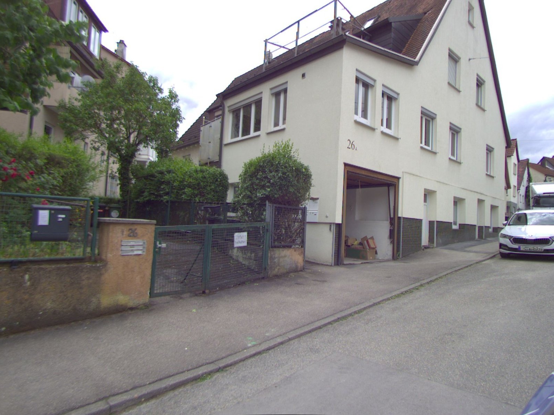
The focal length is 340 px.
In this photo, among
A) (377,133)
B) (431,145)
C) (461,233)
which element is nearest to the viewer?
(377,133)

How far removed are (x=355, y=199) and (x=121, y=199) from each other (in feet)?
32.0

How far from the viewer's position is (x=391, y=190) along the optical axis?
11.3m

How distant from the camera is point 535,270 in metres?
7.89

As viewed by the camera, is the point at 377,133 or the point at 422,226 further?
the point at 422,226

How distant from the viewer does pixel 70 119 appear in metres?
12.4

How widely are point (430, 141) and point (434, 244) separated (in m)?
3.70

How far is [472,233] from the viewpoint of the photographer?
14637mm

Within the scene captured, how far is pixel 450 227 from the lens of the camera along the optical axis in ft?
43.2

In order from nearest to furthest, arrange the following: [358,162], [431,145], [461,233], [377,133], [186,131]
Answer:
[358,162] → [377,133] → [431,145] → [461,233] → [186,131]

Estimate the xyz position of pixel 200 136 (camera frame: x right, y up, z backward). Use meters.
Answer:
(-3.30, 2.96, -15.01)

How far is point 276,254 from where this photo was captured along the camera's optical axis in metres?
7.21

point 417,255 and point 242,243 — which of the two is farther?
point 417,255

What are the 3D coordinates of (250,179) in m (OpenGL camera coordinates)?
(-0.60, 0.62, -7.95)

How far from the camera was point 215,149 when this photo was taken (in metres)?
13.9

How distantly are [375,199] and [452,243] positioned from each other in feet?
12.7

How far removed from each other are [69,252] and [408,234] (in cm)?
953

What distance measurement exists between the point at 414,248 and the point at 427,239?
1.63 meters

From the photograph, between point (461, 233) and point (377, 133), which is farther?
point (461, 233)

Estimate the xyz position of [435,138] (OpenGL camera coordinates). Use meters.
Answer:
(5.96, 2.51, -12.71)

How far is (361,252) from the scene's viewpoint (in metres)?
11.1

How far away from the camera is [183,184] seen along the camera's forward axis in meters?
10.6

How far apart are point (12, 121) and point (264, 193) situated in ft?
39.8
